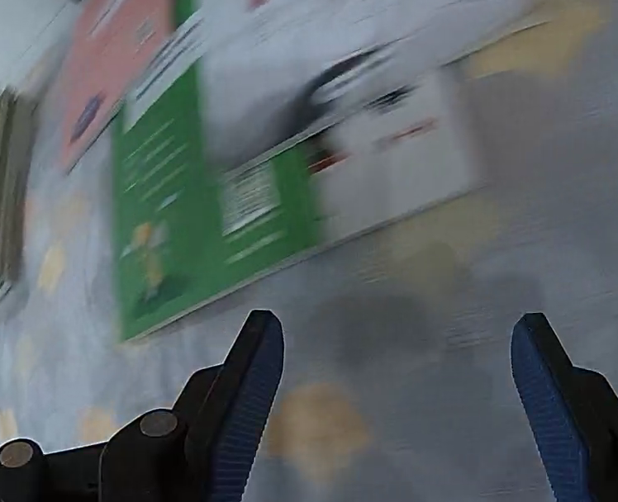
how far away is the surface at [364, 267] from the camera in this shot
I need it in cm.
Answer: 20.2 cm
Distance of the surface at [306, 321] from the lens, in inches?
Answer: 8.5 in
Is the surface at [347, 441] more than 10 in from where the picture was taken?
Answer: no
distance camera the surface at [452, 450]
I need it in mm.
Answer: 168 mm
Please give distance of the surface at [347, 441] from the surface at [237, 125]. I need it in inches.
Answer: 6.2 in
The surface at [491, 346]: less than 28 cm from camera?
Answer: yes
